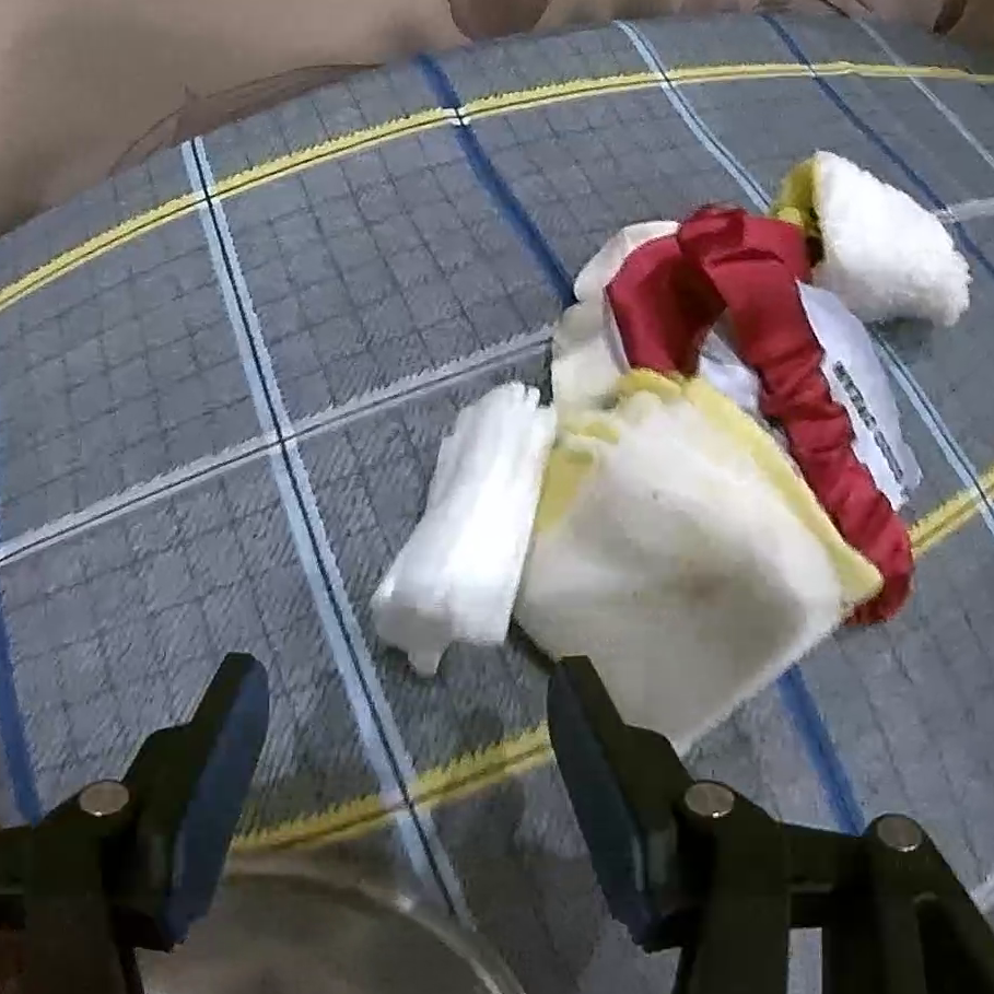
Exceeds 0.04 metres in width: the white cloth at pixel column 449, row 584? nope
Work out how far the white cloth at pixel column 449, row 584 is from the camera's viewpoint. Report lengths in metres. Maybe 0.132 metres.
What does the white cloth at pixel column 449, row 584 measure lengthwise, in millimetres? Maybe 69 millimetres.
